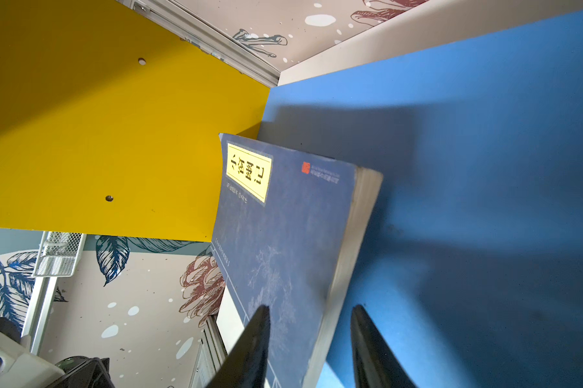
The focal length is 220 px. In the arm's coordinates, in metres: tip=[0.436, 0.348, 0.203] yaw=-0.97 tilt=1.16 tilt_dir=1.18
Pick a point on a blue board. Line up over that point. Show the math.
Blue board: pixel (484, 122)
Spot straight below the gripper: (322, 314)
Gap right in the picture ~ 0.072 m
Gap up in the picture ~ 0.070 m
Picture right, in the arm's axes = (cos(yaw), sin(yaw)) = (cos(-0.97), sin(-0.97)) = (0.565, -0.825)
Picture up, in the arm's axes = (-sin(yaw), cos(yaw)) = (0.825, 0.565)
Move = gap right * picture right + gap up * picture up = 0.072 * (0.565, -0.825) + 0.070 * (0.825, 0.565) = (0.098, -0.020) m
Goal = tip + move = (0.436, 0.348) + (0.098, -0.020) = (0.534, 0.328) m
Length of the move = sqrt(0.098**2 + (-0.020)**2) = 0.100 m
Lined up to begin with (within 0.02 m)? 0.100 >= 0.02, so no
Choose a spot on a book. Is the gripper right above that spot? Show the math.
Book: pixel (296, 202)
Spot straight below the gripper: (322, 314)
Gap right in the picture ~ -0.012 m
Gap up in the picture ~ 0.053 m
Picture right, in the arm's axes = (cos(yaw), sin(yaw)) = (cos(-0.97), sin(-0.97)) = (0.565, -0.825)
Picture up, in the arm's axes = (-sin(yaw), cos(yaw)) = (0.825, 0.565)
Move = gap right * picture right + gap up * picture up = -0.012 * (0.565, -0.825) + 0.053 * (0.825, 0.565) = (0.037, 0.040) m
Goal = tip + move = (0.436, 0.348) + (0.037, 0.040) = (0.473, 0.388) m
Length of the move = sqrt(0.037**2 + 0.040**2) = 0.054 m
Lined up (within 0.02 m)? 0.054 >= 0.02, so no
